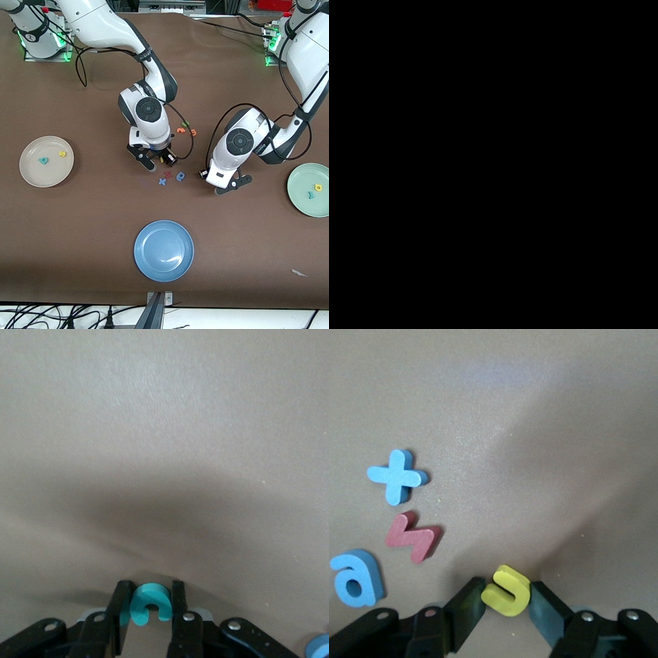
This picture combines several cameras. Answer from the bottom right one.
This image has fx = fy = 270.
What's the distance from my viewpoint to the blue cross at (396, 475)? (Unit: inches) 5.5
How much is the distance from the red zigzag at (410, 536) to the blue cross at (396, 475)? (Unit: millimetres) 34
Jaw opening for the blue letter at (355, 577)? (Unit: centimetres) 2.6
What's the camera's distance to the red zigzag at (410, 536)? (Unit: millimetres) 145
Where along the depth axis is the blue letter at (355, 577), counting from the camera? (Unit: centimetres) 15.4
